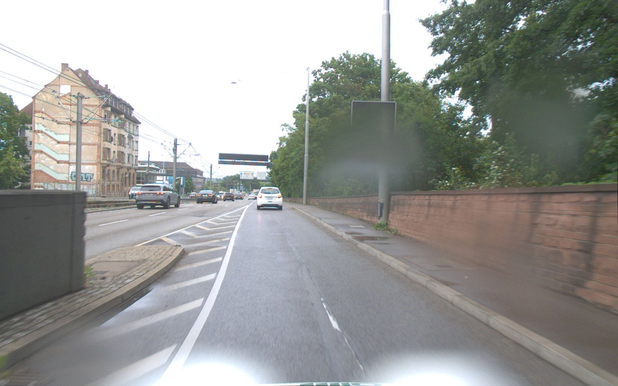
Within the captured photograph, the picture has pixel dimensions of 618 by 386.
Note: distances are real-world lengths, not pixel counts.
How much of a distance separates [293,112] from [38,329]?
2875 inches

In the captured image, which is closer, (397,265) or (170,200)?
(397,265)

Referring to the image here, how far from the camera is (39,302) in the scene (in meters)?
5.94

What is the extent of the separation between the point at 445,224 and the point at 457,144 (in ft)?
39.6

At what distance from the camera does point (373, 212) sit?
19.9 m

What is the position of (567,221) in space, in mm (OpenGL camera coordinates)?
(3513, -416, -7204)

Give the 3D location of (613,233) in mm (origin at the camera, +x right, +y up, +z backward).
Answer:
(3605, -498, -6263)

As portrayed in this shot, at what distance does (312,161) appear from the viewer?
158ft

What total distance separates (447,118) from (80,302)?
23243mm

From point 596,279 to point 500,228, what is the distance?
288 centimetres

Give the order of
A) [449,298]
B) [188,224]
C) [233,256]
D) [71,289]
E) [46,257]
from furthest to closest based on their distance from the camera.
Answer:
1. [188,224]
2. [233,256]
3. [449,298]
4. [71,289]
5. [46,257]

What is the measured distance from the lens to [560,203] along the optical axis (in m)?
7.49

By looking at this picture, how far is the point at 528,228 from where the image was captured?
8.31m

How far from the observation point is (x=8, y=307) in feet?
17.2

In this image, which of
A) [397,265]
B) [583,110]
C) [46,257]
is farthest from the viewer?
[583,110]

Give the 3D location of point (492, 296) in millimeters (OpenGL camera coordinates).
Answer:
(2356, -1336, -6844)

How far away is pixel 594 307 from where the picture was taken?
622 cm

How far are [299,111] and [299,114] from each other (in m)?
3.96

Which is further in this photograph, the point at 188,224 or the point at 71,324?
the point at 188,224

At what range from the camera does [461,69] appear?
66.8 feet

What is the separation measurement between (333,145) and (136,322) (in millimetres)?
53231

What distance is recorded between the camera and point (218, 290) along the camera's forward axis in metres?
7.81
